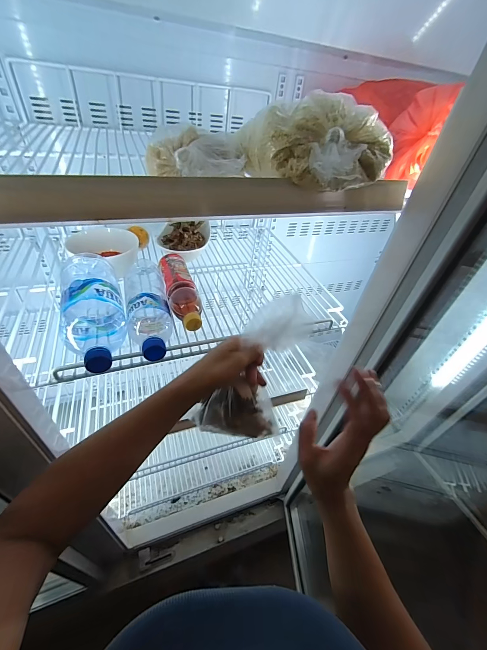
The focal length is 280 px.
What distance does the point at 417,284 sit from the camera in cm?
36.4

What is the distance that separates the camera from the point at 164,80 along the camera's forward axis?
0.569m

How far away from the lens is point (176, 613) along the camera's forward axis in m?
0.245

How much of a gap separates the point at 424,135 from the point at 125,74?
0.564 metres

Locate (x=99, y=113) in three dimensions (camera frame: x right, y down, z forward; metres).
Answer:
(-0.299, -0.436, 0.574)

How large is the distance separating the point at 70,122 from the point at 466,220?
0.709m

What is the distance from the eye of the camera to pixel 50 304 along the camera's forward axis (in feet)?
1.623

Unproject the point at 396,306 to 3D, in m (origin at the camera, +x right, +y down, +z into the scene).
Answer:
(0.222, -0.027, 0.403)

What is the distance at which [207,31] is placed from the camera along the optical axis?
0.595 metres

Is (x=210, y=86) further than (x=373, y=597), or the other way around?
(x=210, y=86)

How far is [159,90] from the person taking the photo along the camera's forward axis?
1.888 feet

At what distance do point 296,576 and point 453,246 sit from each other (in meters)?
0.945

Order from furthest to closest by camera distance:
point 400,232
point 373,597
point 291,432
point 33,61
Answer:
point 291,432 > point 33,61 > point 400,232 > point 373,597

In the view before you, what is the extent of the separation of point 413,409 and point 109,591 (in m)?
1.155

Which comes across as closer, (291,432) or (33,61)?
(33,61)

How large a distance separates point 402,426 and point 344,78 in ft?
3.862

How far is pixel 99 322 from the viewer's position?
1.473 ft

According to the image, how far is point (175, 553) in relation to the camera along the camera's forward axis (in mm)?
851

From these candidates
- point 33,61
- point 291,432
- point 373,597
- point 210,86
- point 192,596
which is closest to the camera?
point 192,596

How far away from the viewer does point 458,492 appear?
991mm

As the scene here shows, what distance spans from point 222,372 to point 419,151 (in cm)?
40.5

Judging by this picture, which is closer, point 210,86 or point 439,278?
point 439,278

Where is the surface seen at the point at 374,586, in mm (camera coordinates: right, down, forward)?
(146, 290, 308)
